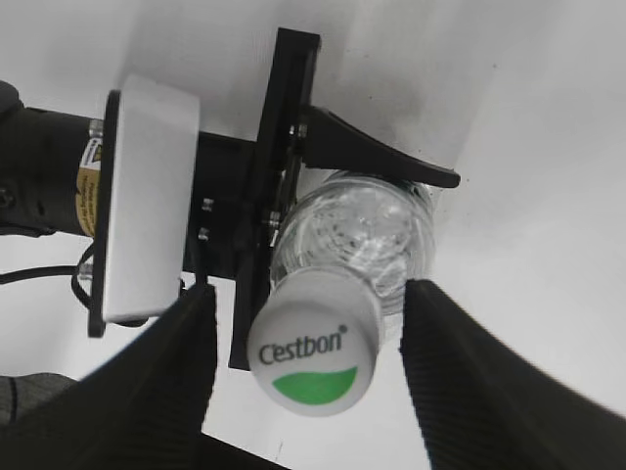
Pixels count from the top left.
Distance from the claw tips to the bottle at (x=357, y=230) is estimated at 5.4 centimeters.
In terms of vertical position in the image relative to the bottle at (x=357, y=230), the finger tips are further down.
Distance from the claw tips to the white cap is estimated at 1.0 centimeters.
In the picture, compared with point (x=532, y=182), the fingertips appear lower.
